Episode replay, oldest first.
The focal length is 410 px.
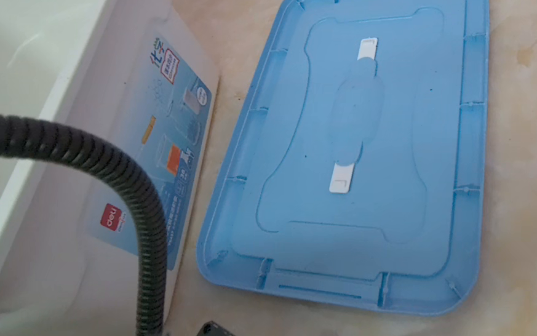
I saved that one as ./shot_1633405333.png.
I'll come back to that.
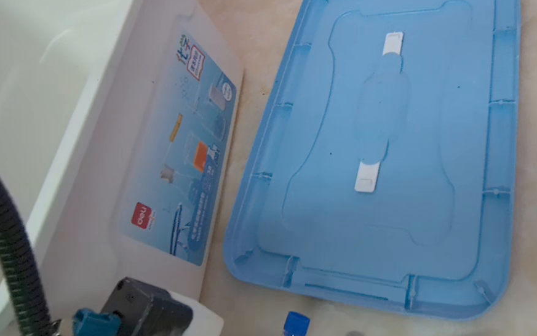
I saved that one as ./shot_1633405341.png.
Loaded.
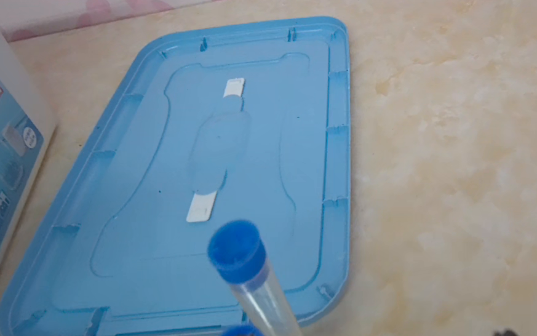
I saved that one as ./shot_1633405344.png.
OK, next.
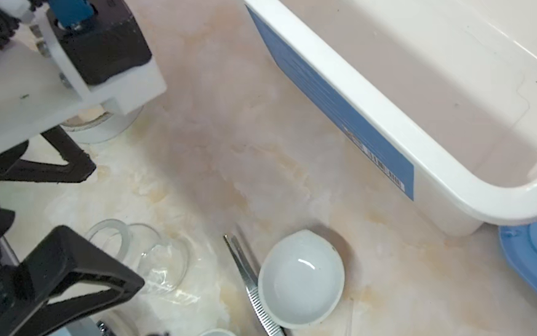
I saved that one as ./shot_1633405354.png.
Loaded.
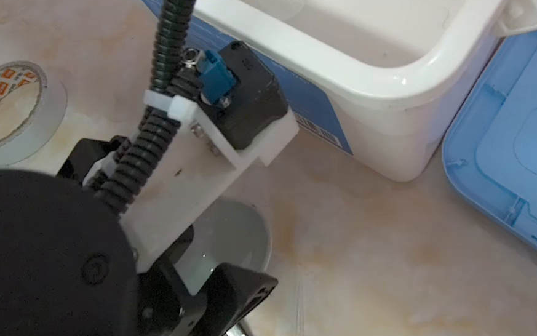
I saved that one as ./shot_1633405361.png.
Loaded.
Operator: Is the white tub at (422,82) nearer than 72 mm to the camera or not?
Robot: no
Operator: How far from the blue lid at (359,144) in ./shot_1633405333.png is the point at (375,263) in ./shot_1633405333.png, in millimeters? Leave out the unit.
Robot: 101
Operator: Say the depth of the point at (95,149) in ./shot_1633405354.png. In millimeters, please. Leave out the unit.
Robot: 451
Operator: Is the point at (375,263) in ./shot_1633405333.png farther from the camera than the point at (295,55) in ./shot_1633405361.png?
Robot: yes
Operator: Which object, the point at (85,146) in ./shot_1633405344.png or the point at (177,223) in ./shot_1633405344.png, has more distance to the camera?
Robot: point at (85,146) in ./shot_1633405344.png
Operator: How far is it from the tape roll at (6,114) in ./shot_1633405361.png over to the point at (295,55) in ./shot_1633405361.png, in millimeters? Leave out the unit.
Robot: 393
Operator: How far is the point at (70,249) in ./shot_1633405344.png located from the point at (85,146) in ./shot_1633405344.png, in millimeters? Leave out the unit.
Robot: 96
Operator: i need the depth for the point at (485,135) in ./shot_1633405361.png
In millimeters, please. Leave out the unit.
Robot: 291
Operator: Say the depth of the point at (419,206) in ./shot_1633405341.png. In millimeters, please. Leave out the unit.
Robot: 320
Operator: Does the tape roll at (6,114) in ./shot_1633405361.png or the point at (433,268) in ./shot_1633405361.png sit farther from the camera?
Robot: tape roll at (6,114) in ./shot_1633405361.png
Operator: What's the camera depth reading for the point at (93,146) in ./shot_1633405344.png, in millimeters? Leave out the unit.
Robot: 439
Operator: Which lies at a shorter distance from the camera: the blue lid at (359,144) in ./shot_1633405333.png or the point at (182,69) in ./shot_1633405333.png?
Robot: blue lid at (359,144) in ./shot_1633405333.png
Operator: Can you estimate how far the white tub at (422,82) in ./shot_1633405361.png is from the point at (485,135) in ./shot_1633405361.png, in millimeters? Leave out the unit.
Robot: 183
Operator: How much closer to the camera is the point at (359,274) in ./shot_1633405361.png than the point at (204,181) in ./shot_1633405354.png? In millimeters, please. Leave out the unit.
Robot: 109
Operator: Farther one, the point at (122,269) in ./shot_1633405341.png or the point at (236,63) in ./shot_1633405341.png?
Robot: point at (236,63) in ./shot_1633405341.png
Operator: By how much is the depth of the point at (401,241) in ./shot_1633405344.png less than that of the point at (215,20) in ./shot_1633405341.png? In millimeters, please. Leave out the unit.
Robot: 284
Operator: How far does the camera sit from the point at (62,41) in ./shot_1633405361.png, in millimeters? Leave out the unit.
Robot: 488
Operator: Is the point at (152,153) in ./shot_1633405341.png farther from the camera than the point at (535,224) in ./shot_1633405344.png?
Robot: yes
